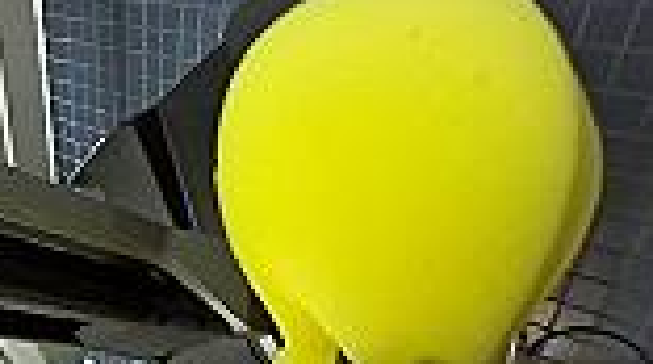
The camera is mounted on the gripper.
The real-world distance between the point at (x=165, y=186) and the point at (x=39, y=48) is approximately 0.720m.
The distance from the point at (x=127, y=194) to the point at (x=634, y=332) is 0.773m.
The actual distance between the point at (x=223, y=320) and the point at (x=119, y=81) is close to 0.775m.
